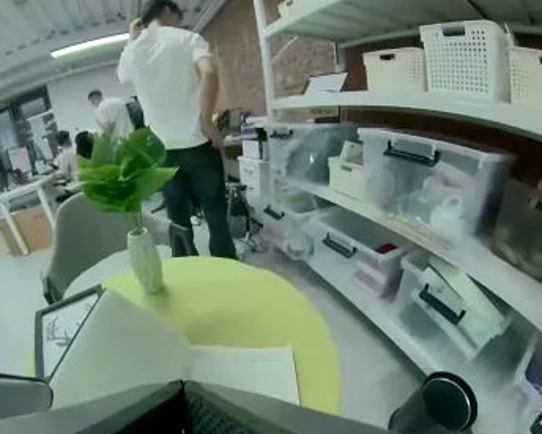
* **the point at [59, 175] behind the point at [183, 115] (depth):** 1080 millimeters
* **the point at [227, 365] distance to camera:** 271 millimeters
* **nearer item, the point at [397, 308] vs the point at [298, 318]:** The point at [298, 318]
* **farther from lens, the point at [161, 128] or the point at [303, 381]:** The point at [161, 128]
